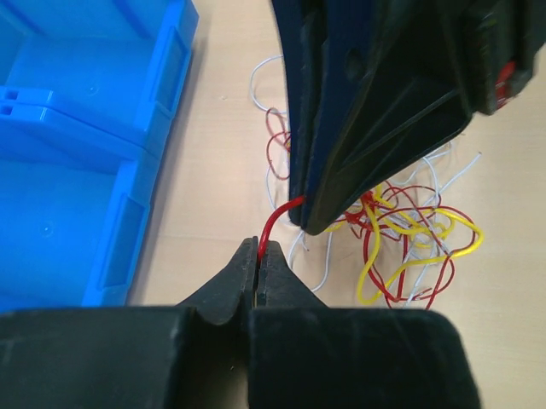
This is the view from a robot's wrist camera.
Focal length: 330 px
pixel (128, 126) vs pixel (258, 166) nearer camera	pixel (128, 126)
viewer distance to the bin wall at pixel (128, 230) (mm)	263
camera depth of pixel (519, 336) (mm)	239
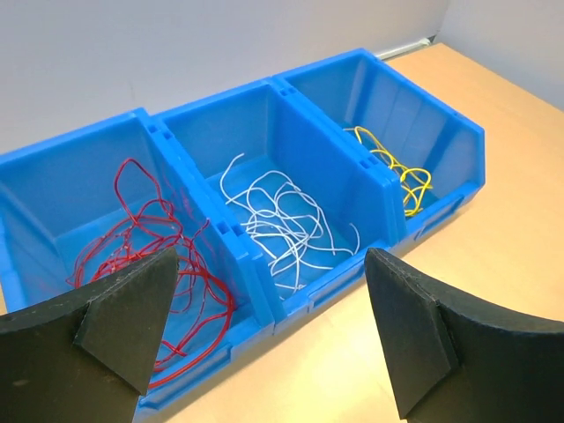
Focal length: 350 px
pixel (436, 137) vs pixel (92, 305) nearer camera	pixel (92, 305)
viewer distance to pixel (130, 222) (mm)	397
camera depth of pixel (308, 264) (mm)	386
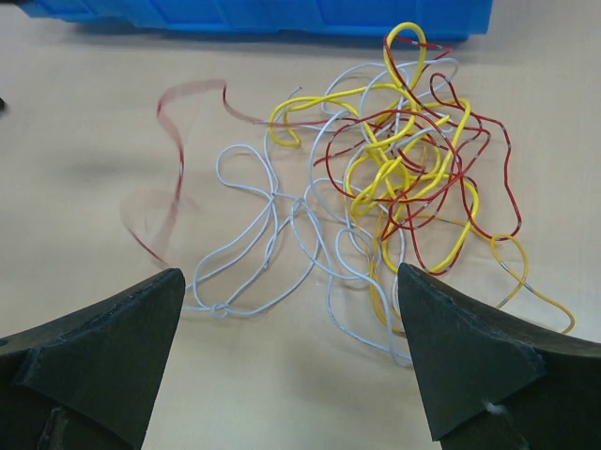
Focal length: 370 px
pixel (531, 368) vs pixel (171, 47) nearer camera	pixel (531, 368)
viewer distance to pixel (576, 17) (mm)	237
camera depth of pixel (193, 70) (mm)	331
